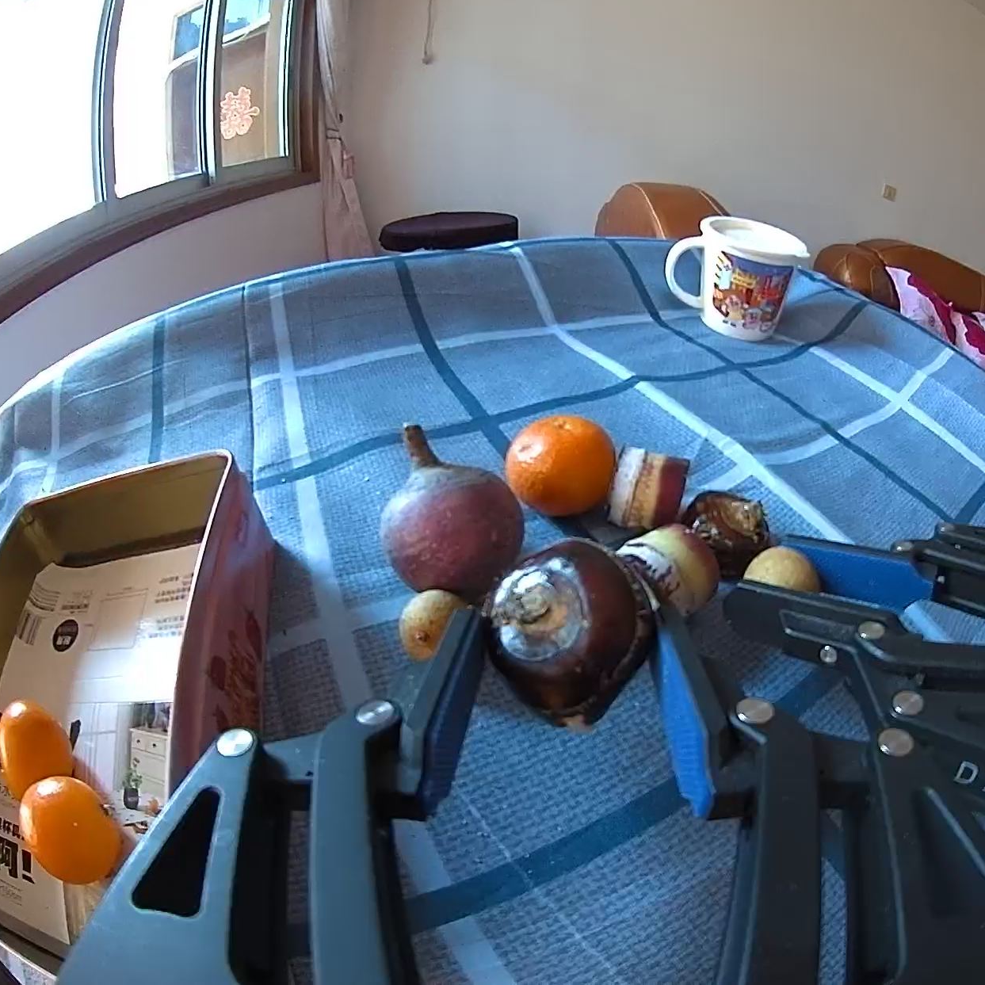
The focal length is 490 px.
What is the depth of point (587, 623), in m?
0.104
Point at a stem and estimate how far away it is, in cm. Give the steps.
Position in the image: (418, 448)
Edge pixels: (404, 425), (429, 467)
Size in pixels = √((429 − 404)² + (467 − 425)²) = 49 px
Actual size ≈ 1.7 cm
Depth = focal length × actual size ÷ size in pixels = 490 × 1.7 ÷ 49 = 17.0 cm
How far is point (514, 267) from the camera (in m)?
0.376
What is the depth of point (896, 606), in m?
0.131
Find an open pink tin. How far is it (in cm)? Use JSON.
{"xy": [219, 589], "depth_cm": 12.2}
